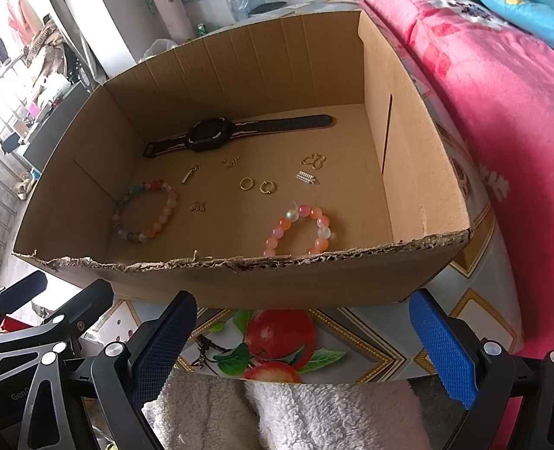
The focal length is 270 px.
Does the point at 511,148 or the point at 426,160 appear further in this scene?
the point at 511,148

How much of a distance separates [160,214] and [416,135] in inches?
9.28

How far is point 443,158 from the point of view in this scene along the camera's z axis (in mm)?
80

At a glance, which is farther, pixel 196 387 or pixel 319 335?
pixel 196 387

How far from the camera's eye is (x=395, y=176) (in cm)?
16.1

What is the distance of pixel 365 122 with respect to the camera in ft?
0.801

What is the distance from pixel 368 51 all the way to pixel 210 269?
0.202 meters

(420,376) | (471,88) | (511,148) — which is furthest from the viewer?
(471,88)

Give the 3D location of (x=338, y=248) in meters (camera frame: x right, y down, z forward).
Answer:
(0.045, 0.018, 0.192)

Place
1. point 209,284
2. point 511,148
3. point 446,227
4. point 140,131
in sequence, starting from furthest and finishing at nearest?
point 140,131 > point 511,148 > point 209,284 > point 446,227

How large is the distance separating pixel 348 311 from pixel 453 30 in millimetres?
433

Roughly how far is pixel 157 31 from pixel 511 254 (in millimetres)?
2365

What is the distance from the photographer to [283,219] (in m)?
0.206

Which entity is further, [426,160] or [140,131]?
[140,131]

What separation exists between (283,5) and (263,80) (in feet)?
5.402

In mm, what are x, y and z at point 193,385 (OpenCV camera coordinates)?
(-78, 142, 197)

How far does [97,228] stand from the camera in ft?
0.794

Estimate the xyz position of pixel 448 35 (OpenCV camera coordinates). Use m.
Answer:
(0.250, -0.291, 0.261)

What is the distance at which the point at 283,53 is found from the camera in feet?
0.706

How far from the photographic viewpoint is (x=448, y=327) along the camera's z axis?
7.0cm

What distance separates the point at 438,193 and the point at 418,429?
17.7cm

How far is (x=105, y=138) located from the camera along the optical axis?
0.824 feet

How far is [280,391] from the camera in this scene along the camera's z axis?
0.163 metres
